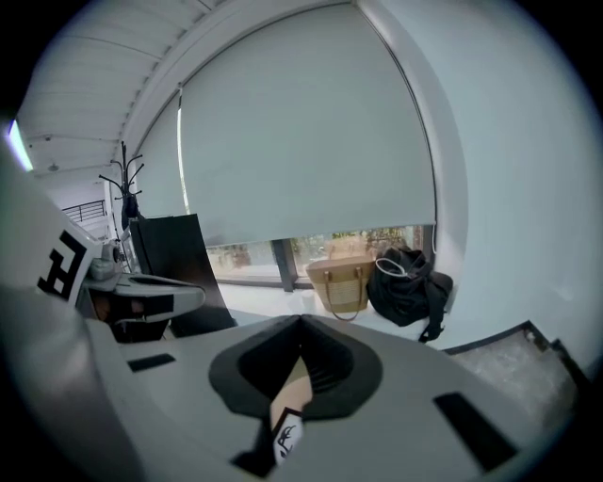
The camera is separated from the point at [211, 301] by 0.753 metres.
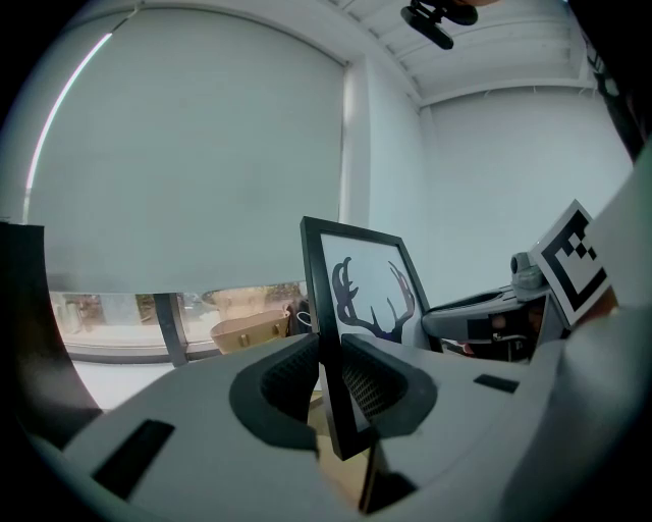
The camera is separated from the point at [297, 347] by 0.088 metres.
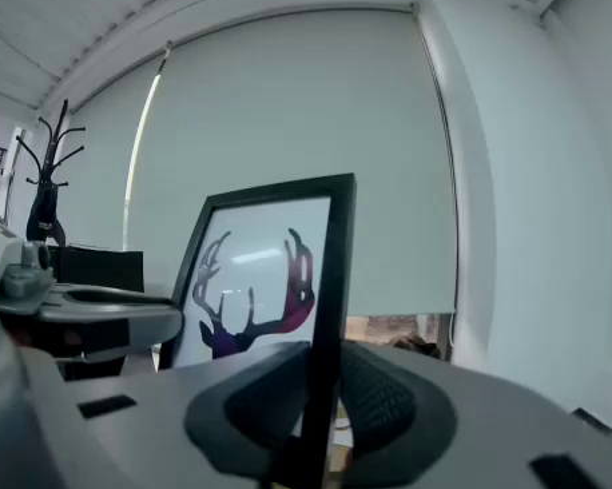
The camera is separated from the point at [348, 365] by 0.095 metres.
